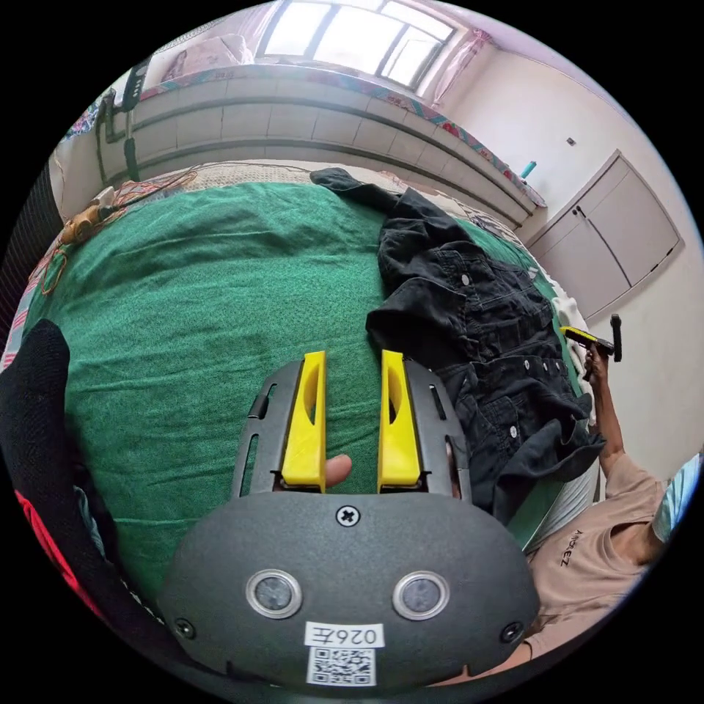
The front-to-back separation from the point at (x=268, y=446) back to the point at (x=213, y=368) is 0.082 m.
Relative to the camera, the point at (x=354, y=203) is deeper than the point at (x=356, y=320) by 0.072 m.
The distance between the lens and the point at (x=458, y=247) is 0.297 m.
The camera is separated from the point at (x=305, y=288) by 0.210 m.
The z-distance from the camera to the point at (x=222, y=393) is 0.147 m.
